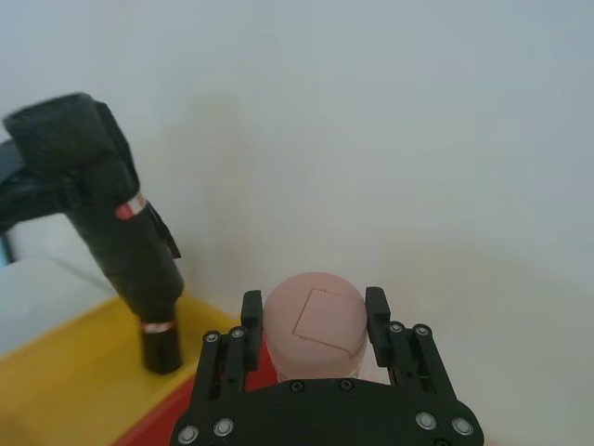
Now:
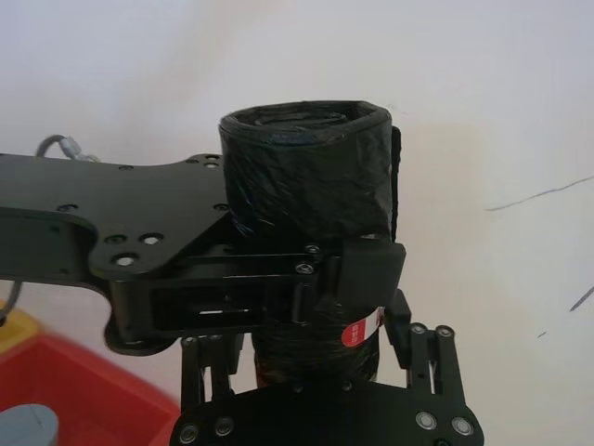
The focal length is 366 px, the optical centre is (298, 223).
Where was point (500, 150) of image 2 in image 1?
out of view
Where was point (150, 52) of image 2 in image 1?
[319, 68]
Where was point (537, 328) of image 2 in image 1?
out of view
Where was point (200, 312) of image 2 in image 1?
moved
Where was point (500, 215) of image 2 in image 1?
out of view
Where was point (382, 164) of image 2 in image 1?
on the gripper
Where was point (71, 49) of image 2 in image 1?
[247, 86]
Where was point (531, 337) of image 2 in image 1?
out of view
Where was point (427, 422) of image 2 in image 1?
on the gripper
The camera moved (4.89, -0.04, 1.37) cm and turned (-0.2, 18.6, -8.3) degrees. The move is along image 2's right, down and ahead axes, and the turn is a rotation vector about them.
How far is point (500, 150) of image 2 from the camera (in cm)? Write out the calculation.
Match in image 1: out of view, so can't triangulate
Depth by eye ~ 19.0 cm
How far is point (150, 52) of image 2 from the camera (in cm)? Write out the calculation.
Match in image 1: (319, 68)
Lens distortion: small
With the camera's turn undone = (319, 68) rotated by (0.2, -18.6, 8.3) degrees = (222, 59)
Shift in x = 222 - 150 = 72 px
Pixels from centre = 222 - 298 = -76 px
Depth = (focal length * move right - pixels from centre * move ahead) / shift = (366 * 4.89 - (-76) * 1.37) / 72 = (1789.74 - (-104.12)) / 72 = 1893.86 / 72 = 26.3 cm
